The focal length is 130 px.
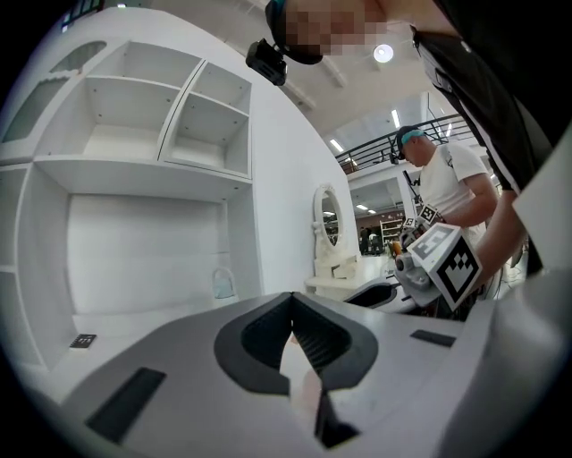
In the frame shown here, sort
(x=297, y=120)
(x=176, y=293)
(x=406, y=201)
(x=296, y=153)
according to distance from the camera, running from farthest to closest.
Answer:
(x=406, y=201) → (x=297, y=120) → (x=296, y=153) → (x=176, y=293)

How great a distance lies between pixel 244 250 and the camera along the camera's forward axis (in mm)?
484

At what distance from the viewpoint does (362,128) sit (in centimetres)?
366.2

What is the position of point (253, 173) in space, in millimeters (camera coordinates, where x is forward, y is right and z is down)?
(452, -121, -193)

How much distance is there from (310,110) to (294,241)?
508.9 centimetres

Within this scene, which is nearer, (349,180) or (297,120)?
(297,120)

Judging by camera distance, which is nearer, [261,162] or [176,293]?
[176,293]

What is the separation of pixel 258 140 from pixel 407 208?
11.740 ft

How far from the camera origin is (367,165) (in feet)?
11.53

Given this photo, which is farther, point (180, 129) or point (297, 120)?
point (297, 120)

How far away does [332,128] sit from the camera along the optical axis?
3.86 metres

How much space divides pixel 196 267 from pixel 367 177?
4.03 metres

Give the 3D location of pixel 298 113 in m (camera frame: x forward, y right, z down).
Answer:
(1.353, 0.128, -1.407)

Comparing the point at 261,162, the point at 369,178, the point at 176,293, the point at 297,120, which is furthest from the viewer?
the point at 369,178

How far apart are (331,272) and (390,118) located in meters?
5.57

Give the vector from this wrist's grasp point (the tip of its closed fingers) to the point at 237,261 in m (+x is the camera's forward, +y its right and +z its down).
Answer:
(0.421, -0.216, 0.085)

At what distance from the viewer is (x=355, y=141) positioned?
13.219 feet

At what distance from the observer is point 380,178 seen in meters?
2.99

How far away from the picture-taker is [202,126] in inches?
17.80

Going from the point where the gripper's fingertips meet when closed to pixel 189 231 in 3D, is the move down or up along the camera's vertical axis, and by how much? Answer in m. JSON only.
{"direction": "up", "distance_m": 0.041}

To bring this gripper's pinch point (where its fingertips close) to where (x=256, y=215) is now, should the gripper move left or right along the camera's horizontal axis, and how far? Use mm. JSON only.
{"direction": "left", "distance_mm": 109}

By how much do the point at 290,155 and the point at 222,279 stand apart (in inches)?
41.03

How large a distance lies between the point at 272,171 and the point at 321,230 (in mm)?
606

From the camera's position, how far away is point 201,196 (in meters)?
0.48

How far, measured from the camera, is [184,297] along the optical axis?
1.396 feet

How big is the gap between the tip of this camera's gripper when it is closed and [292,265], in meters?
0.79

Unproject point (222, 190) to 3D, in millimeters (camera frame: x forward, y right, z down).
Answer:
(455, -239, -140)
